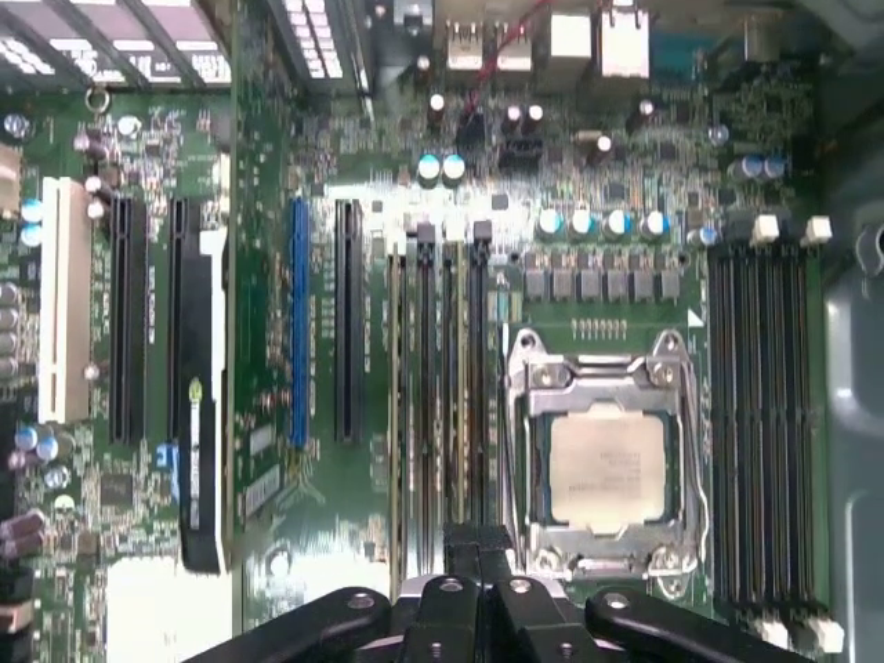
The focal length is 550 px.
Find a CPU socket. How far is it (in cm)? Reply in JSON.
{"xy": [602, 496], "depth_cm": 20.2}
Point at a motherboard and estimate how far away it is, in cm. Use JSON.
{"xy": [311, 334], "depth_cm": 20.7}
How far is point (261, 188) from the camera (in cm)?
15.7
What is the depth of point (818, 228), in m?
0.198
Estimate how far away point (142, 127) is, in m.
0.208
